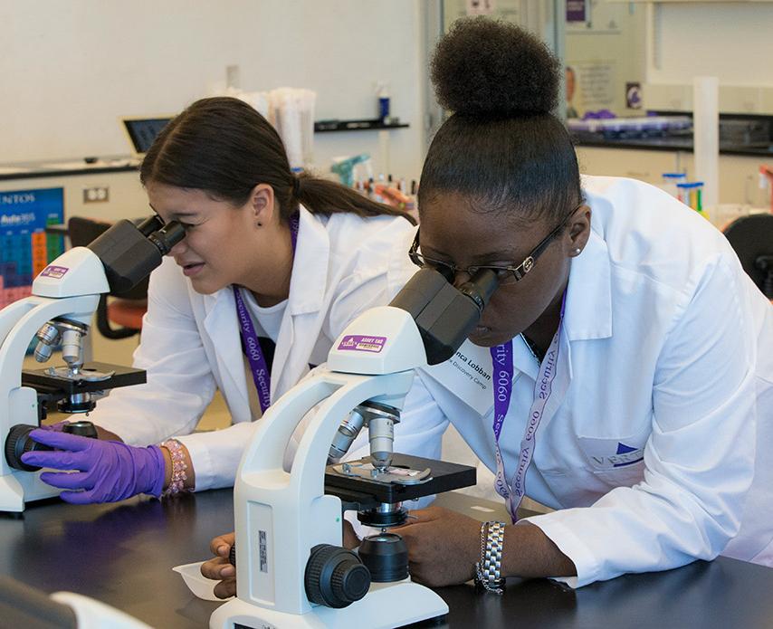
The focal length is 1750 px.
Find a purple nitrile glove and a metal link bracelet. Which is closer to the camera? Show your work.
Purple nitrile glove: at (98, 468), depth ≈ 197.2 cm
Metal link bracelet: at (491, 557), depth ≈ 170.0 cm
Compare the depths: 170.0 < 197.2
Closer: metal link bracelet
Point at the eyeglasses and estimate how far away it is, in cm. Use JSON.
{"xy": [499, 270], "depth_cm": 171.3}
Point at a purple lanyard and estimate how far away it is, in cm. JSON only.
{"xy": [533, 421], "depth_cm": 189.6}
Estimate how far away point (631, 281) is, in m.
1.840
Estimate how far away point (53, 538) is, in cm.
190.4
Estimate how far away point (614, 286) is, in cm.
185.0
